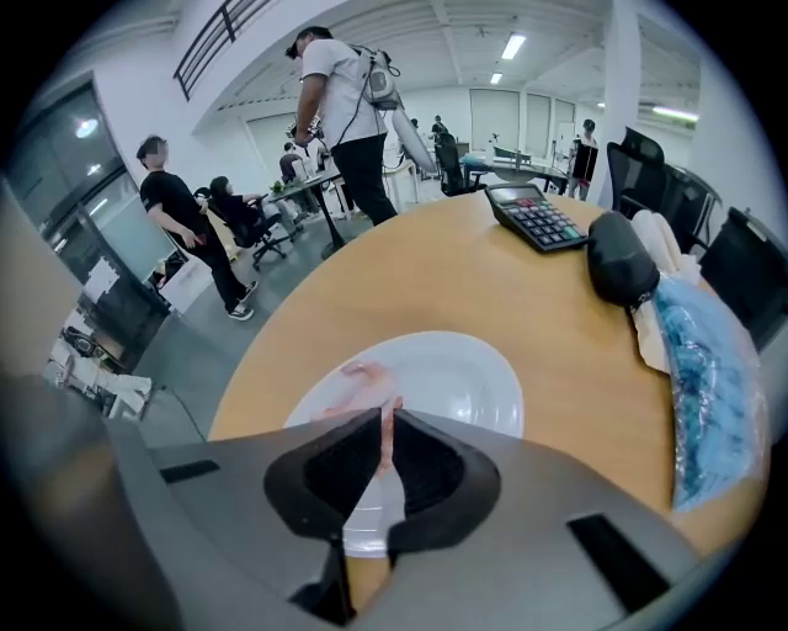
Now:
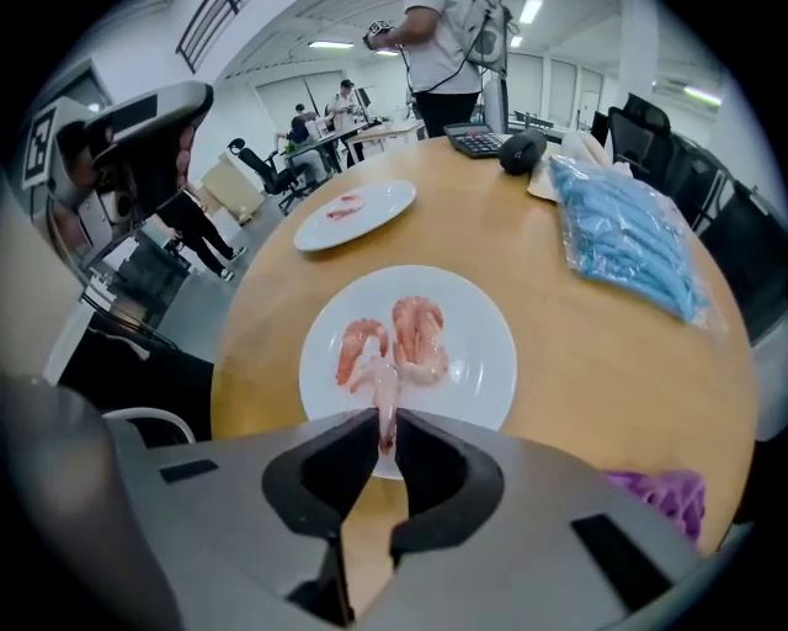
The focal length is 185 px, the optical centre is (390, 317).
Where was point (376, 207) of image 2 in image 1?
hidden
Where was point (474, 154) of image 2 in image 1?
[545, 247]
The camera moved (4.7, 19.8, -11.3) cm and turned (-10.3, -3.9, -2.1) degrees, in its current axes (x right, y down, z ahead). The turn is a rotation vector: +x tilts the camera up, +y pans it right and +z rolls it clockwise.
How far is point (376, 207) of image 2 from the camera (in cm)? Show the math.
Match in image 1: hidden, so can't triangulate
Estimated depth ≈ 23.3 cm
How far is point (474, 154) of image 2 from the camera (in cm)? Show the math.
Match in image 1: (545, 247)
Lens distortion: too large to triangulate
Estimated depth ≈ 26.3 cm
